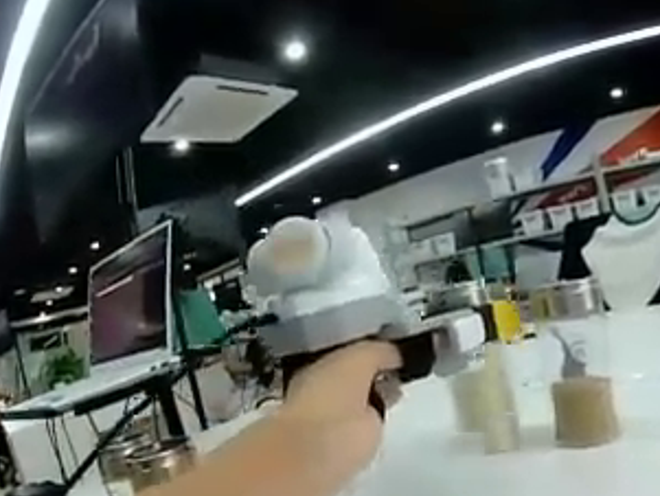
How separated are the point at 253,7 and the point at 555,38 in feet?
8.320

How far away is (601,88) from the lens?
173.27 inches

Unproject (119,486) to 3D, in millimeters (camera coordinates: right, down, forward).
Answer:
(-150, 144, 258)

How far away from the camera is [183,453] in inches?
9.05

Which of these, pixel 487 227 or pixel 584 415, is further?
pixel 487 227

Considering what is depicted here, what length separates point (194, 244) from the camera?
6.885 feet

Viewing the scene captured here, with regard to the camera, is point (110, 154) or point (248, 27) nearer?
point (110, 154)

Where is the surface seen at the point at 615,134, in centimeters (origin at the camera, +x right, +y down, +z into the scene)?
(307.7, -143.9, 443.1)

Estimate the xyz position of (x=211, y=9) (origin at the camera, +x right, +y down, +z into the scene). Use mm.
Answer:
(-836, -1548, 2662)

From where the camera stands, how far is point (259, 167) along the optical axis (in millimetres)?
5393

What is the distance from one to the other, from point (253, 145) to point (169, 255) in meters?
4.273

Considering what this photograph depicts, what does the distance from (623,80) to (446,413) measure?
522.4 cm

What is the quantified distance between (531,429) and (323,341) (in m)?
0.229

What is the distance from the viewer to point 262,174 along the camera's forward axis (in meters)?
5.479

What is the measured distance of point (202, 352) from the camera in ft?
6.419

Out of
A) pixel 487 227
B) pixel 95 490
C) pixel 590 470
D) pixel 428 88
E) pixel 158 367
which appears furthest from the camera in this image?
pixel 428 88

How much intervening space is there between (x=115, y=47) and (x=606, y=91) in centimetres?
526.4

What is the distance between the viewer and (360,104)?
14.643 feet

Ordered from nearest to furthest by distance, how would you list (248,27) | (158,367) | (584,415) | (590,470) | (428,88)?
(590,470), (584,415), (158,367), (248,27), (428,88)

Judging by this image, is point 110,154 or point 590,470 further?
point 110,154

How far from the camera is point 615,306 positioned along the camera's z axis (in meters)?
0.991

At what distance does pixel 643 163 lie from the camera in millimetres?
4049

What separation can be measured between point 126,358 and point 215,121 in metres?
3.035
